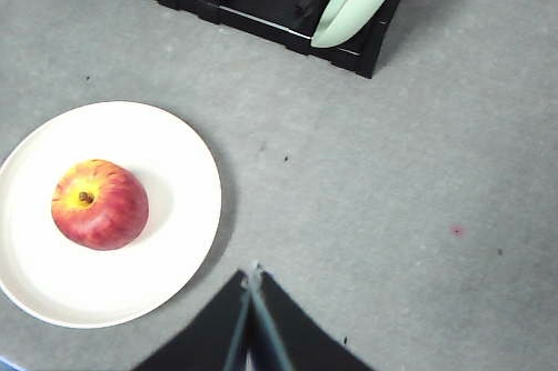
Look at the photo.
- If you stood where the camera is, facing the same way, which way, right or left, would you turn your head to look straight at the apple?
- Left
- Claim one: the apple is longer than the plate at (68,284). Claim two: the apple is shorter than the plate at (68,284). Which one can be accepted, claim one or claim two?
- Claim two
